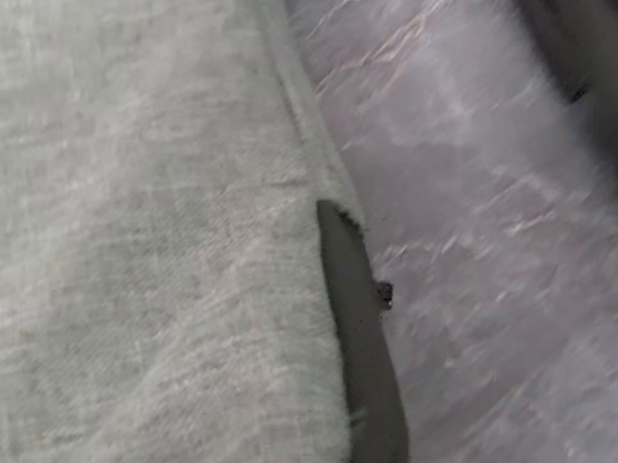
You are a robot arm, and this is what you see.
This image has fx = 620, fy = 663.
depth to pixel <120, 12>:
11.5 centimetres.
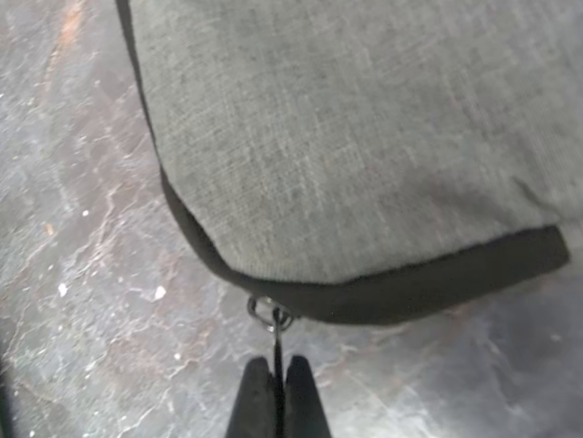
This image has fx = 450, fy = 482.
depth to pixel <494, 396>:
12.0 centimetres.
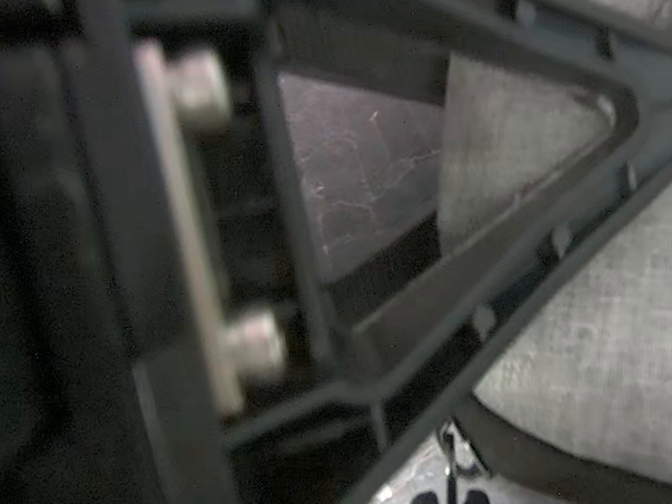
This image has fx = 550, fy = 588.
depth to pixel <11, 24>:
5.5 centimetres.
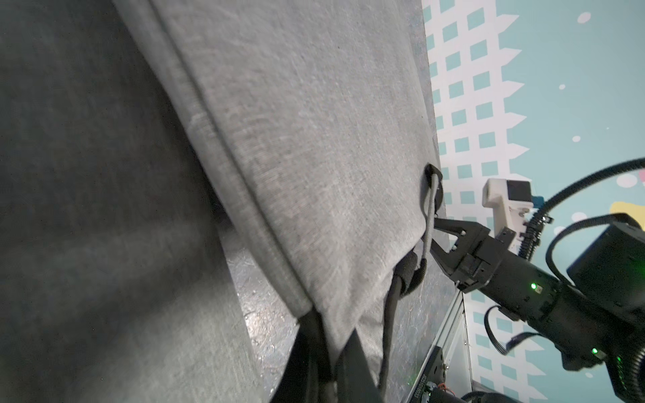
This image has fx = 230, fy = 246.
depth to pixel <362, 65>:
13.4 centimetres.
